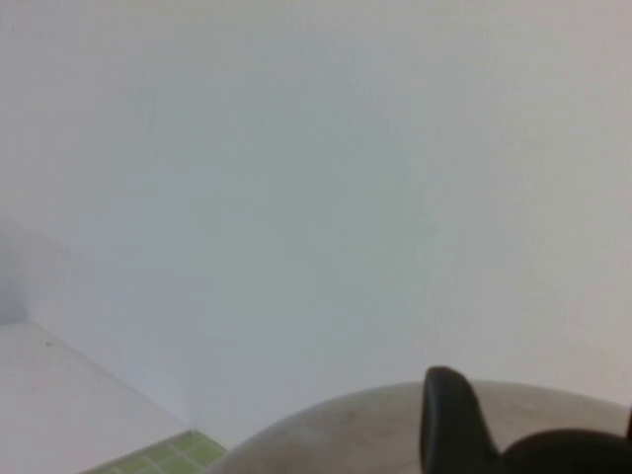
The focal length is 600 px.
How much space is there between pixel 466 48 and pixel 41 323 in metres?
0.779

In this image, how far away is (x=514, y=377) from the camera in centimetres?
45.0

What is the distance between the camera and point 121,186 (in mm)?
699

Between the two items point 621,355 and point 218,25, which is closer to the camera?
point 621,355

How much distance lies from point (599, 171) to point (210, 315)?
43.0 centimetres

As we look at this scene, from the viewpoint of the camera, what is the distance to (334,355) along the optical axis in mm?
568

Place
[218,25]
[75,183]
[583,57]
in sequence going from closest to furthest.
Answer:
[583,57]
[218,25]
[75,183]

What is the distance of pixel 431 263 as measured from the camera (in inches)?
18.63

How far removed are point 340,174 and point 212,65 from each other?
0.544 feet

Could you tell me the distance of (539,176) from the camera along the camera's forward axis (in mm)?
402

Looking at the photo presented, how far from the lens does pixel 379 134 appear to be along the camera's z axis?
46.8 cm

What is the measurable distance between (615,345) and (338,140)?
25.4 centimetres

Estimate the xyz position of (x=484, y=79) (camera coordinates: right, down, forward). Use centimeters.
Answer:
(11.5, -11.5, 40.6)

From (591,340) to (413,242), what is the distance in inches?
5.71

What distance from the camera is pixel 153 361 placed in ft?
2.515

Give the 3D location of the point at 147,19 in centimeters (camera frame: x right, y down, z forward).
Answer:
(-16.2, -22.5, 59.0)

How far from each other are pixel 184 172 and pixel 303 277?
6.92 inches

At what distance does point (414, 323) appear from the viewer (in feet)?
1.639

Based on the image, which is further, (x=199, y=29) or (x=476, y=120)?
(x=199, y=29)

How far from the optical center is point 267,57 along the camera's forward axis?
0.514 metres

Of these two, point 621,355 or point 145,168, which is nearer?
point 621,355

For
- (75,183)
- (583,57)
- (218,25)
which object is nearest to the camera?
(583,57)

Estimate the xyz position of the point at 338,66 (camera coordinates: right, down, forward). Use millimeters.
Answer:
(19, -144, 473)
